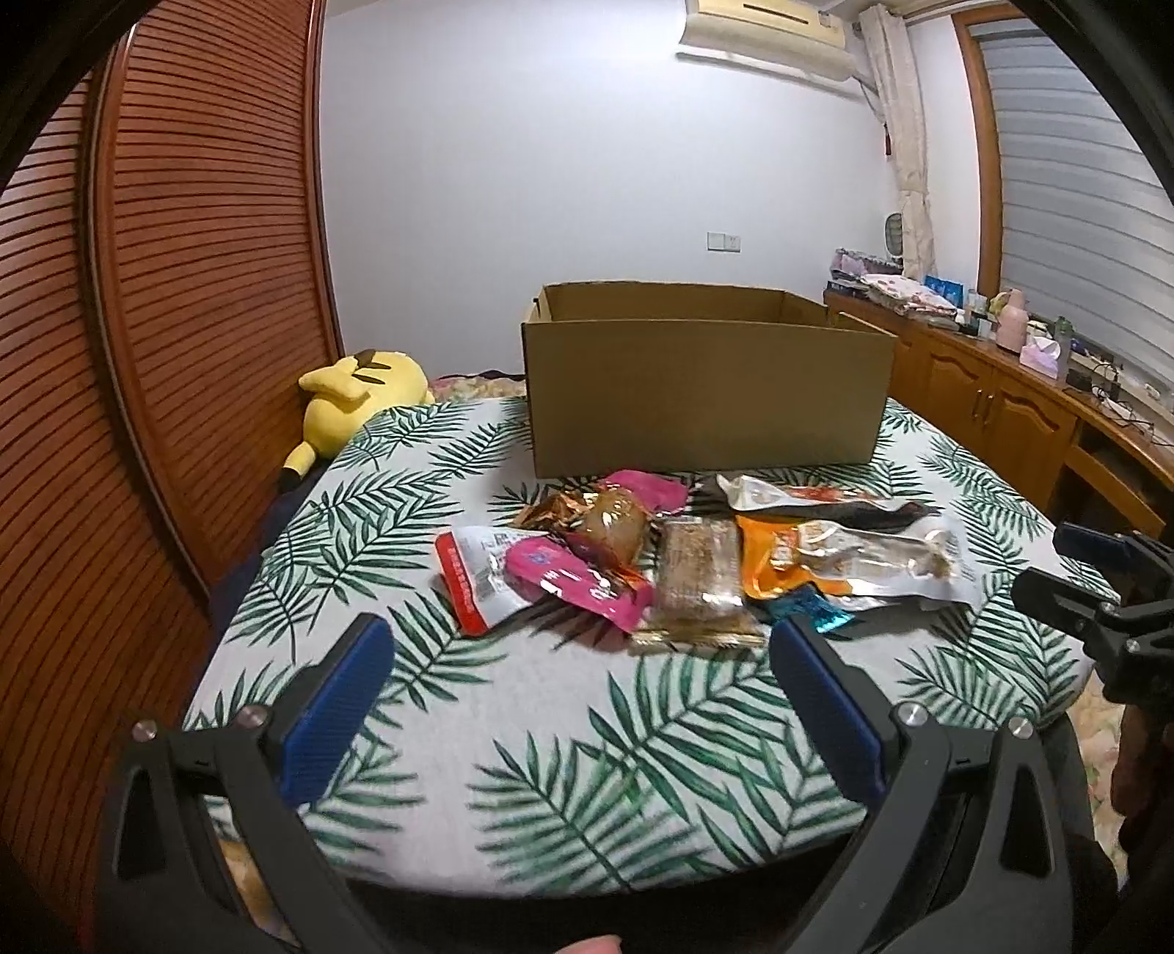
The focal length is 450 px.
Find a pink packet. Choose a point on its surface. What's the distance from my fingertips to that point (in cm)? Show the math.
Where the fingertips would meet: pixel (582, 605), depth: about 13.1 cm
Pink packet: pixel (540, 561), depth: about 23.3 cm
Ahead = object depth - fingertip depth = 23.3 - 13.1 = 10.2 cm
Right of the fingertips: about -2.2 cm
Down from the fingertips: about 0.4 cm
Distance = sqrt(ahead^2 + right^2 + down^2) = sqrt(10.2^2 + (-2.2)^2 + 0.4^2) = 10.4 cm
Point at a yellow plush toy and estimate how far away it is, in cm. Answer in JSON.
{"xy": [401, 379], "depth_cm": 106.1}
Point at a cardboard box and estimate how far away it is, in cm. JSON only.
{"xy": [642, 376], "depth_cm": 31.3}
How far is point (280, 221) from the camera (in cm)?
72.2
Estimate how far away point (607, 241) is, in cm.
184.7
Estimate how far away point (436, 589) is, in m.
0.253
